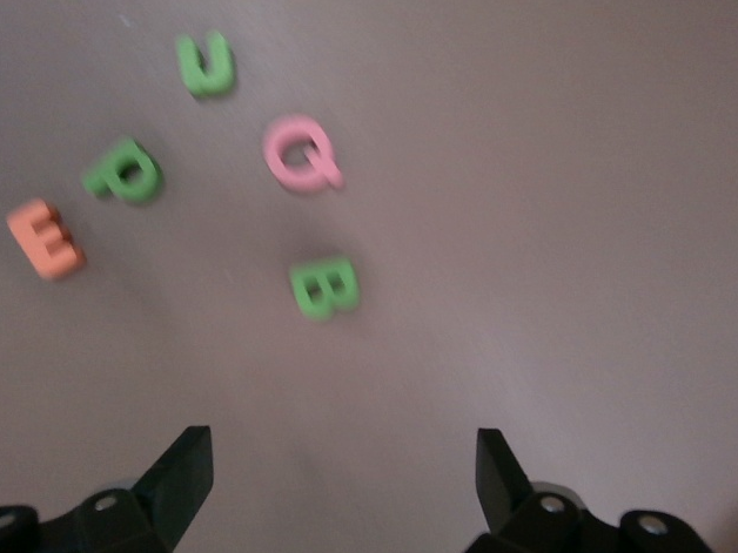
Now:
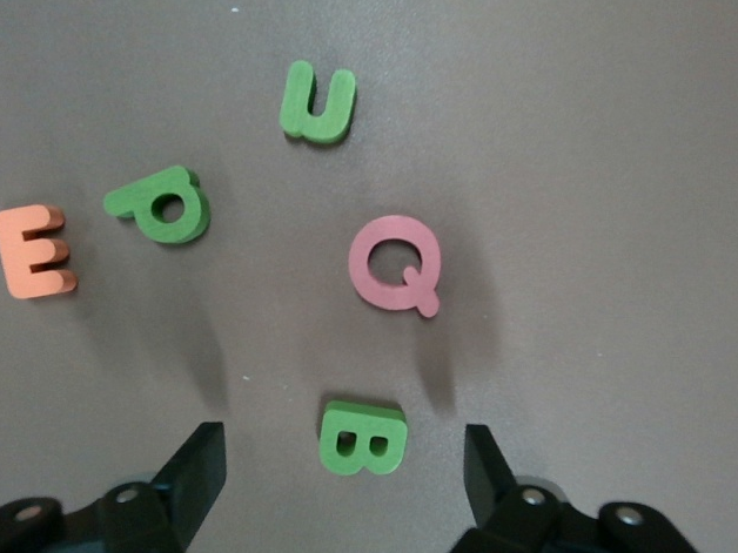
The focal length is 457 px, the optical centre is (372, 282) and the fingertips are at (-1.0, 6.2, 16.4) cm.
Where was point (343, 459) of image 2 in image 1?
[319, 307]
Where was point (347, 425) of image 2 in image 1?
[309, 278]
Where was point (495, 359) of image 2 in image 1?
[400, 203]
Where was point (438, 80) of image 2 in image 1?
[284, 22]
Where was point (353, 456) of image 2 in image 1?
[324, 301]
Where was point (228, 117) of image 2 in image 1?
[148, 97]
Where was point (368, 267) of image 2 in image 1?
[284, 165]
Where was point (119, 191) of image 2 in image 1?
[90, 171]
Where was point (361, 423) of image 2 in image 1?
[318, 272]
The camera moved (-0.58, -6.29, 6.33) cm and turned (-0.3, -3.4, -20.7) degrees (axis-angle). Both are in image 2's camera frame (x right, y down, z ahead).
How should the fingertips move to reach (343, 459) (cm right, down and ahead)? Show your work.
Same point in image 1: (319, 307)
Lens distortion: small
Without the rotation = (319, 307) rotated by (0.3, 3.4, 20.7) degrees = (341, 289)
Shift in y = 289 − 459 = -170 px
Pixels from centre = 289 − 282 = 7 px
Depth = (focal length × move down − pixels from centre × move ahead) ÷ shift = (457 × (-6.29) − 7 × 6.33) ÷ (-170) = (-2874.53 − 44.31) ÷ (-170) = -2918.84 ÷ (-170) = 17.2 cm
Right of the camera = (x − centre x) × depth ÷ focal length = (343 − 372) × 17.2 ÷ 457 = -1.1 cm
Down from the camera = (y − centre y) × depth ÷ focal length = (459 − 282) × 17.2 ÷ 457 = 6.7 cm
Offset = (right, down, depth) − fingertips = (-1.1, 6.7, 17.2) − (-1.0, 6.2, 16.4) = (-0.1, 0.5, 0.8) cm
Would closing now pinch that exact spot? maybe
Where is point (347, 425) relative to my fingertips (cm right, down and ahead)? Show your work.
Same point in image 1: (309, 278)
Lens distortion: small
Without the rotation = (309, 278) rotated by (0.3, 3.4, 20.7) degrees = (342, 259)
Shift in y = 259 − 425 = -166 px
Pixels from centre = 259 − 282 = -23 px
Depth = (focal length × move down − pixels from centre × move ahead) ÷ shift = (457 × (-6.29) − (-23) × 6.33) ÷ (-166) = (-2874.53 − (-145.59)) ÷ (-166) = -2728.94 ÷ (-166) = 16.4 cm
Right of the camera = (x − centre x) × depth ÷ focal length = (347 − 372) × 16.4 ÷ 457 = -0.9 cm
Down from the camera = (y − centre y) × depth ÷ focal length = (425 − 282) × 16.4 ÷ 457 = 5.1 cm
Offset = (right, down, depth) − fingertips = (-0.9, 5.1, 16.4) − (-1.0, 6.2, 16.4) = (0.1, -1.1, 0.0) cm
Would closing now pinch that exact spot? maybe
